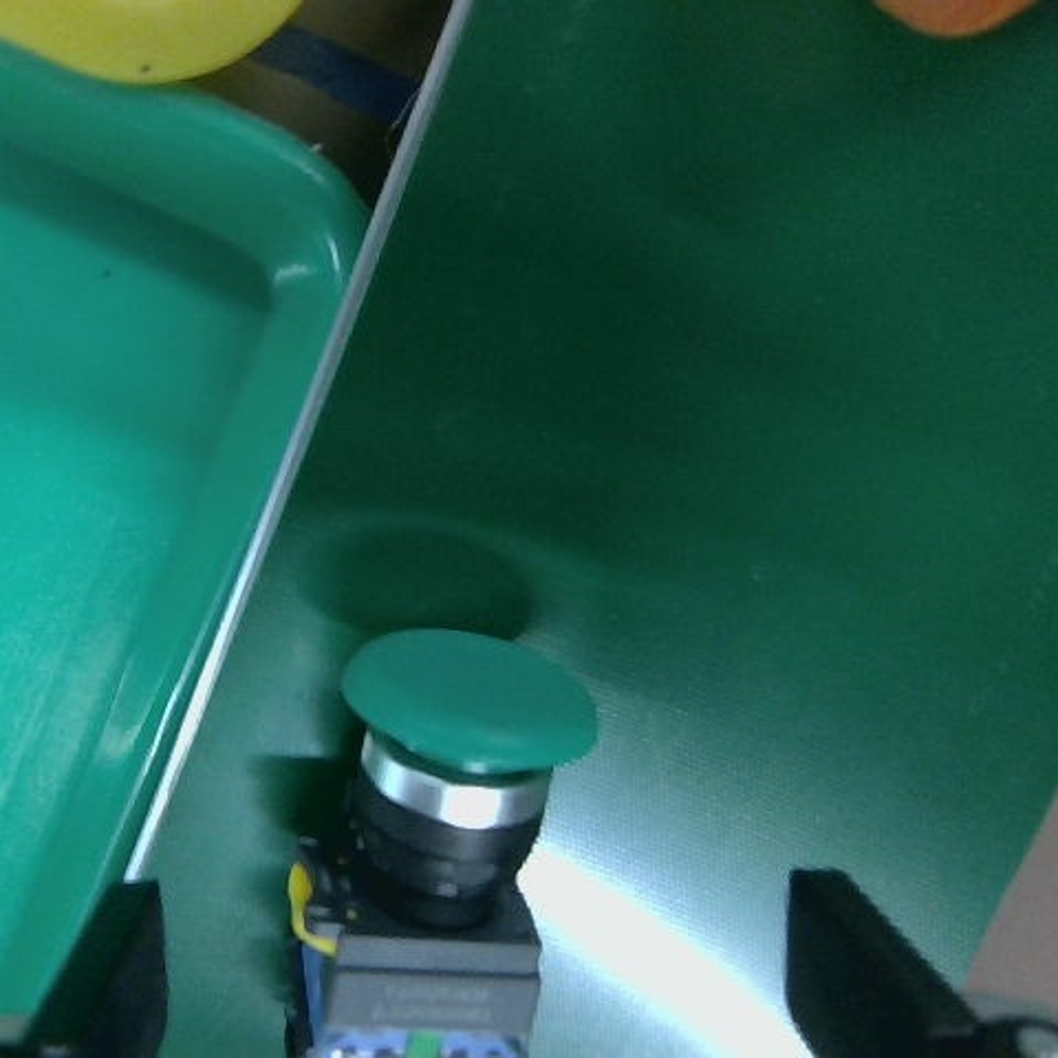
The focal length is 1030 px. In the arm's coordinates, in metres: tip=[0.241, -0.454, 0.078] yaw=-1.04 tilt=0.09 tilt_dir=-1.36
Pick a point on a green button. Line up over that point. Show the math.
Green button: pixel (483, 706)
Where the gripper would land: (467, 898)
Gap right in the image ≈ 0.003 m
Gap up in the image ≈ 0.031 m
Image right, in the arm's axes = (cos(yaw), sin(yaw)) = (cos(-1.04), sin(-1.04)) = (0.506, -0.862)
Image up, in the arm's axes = (-sin(yaw), cos(yaw)) = (0.862, 0.506)
Move = gap right × image right + gap up × image up = 0.003 × (0.506, -0.862) + 0.031 × (0.862, 0.506) = (0.028, 0.013) m
New position = tip + move = (0.241, -0.454) + (0.028, 0.013) = (0.269, -0.441) m
Length of the move = √(0.028² + 0.013²) = 0.031 m
Lined up already (within 0.02 m)? 0.031 ≥ 0.02, so no
